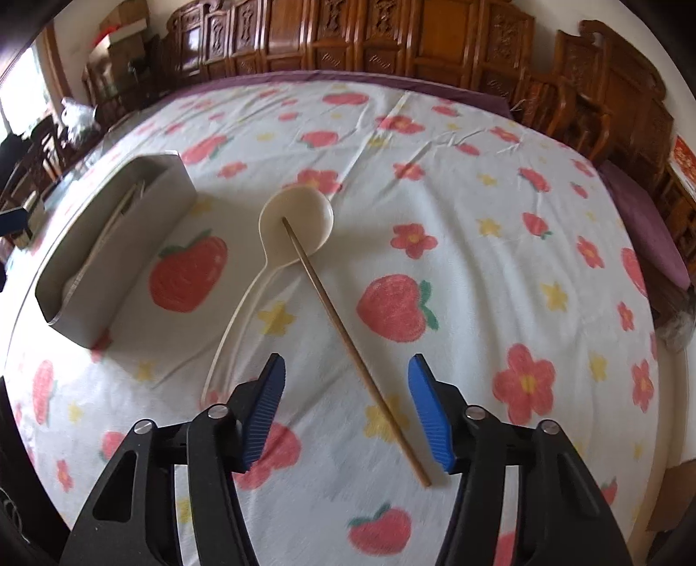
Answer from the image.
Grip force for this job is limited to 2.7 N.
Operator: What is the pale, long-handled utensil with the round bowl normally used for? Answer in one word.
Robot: Serving
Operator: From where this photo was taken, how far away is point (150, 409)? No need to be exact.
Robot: Roughly 14 cm
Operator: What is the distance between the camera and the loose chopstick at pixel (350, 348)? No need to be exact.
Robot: Roughly 16 cm
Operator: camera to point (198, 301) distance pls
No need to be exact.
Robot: Roughly 18 cm
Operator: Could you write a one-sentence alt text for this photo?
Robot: A two-fingered gripper reaches over a table with a fruit-and-flower patterned cloth, where a thin brown stick, a pale ladle and a grey box are lying.
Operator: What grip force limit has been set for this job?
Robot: 2.7 N
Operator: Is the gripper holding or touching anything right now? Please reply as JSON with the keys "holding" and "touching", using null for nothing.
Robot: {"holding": null, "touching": null}
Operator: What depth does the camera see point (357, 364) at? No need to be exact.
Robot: Roughly 15 cm
